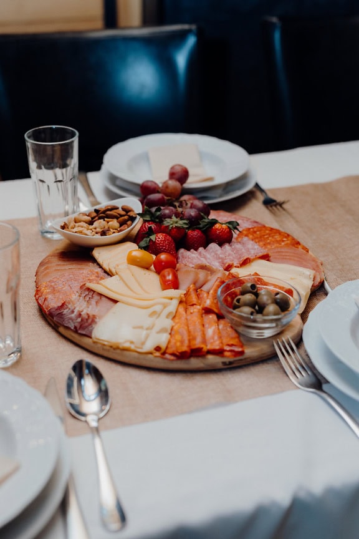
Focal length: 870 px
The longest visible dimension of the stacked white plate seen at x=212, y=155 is 23.6cm.
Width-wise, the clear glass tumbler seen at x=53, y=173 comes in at 6.6cm.
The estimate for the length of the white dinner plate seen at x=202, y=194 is 22.5cm.
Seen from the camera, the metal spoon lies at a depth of 89.5cm.
